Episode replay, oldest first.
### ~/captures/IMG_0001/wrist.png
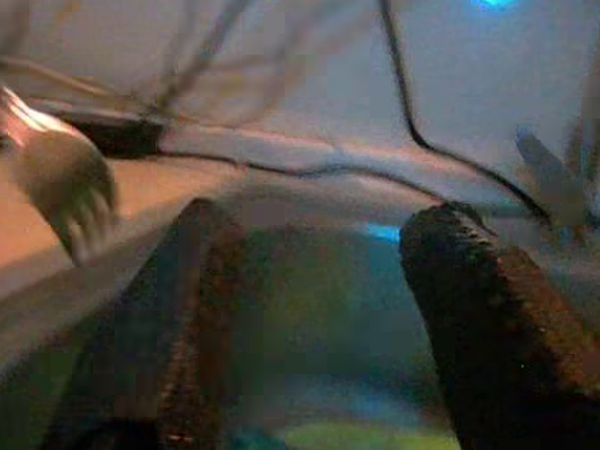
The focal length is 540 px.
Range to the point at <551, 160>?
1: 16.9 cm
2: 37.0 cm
2
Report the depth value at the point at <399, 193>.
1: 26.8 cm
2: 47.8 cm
2
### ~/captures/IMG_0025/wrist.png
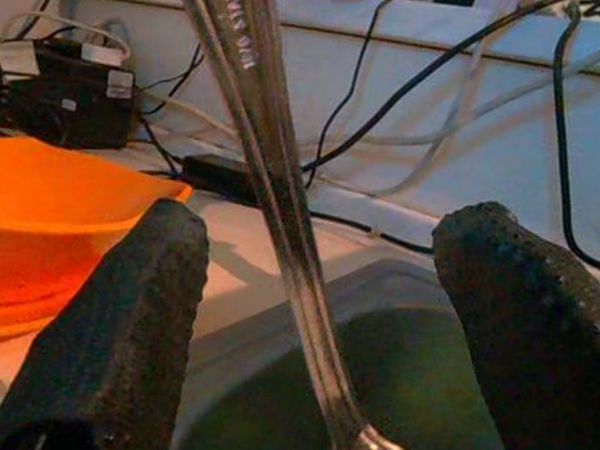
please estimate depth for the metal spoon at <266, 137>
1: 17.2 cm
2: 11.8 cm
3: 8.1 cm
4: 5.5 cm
3
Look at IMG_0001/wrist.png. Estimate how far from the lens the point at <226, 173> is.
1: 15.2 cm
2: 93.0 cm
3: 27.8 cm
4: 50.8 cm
4
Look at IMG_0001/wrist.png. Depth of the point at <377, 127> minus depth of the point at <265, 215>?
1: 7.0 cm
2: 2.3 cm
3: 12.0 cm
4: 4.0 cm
1
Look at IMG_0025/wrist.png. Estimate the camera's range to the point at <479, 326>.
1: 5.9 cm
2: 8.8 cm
2
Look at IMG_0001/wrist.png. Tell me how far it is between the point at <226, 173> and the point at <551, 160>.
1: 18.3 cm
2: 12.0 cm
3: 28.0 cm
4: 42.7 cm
3
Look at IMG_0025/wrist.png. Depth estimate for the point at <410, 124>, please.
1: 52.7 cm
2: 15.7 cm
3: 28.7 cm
1
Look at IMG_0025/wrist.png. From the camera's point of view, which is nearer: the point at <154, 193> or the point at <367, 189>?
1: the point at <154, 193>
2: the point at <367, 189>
1
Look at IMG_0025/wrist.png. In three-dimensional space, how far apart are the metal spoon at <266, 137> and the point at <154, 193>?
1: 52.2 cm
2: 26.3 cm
2
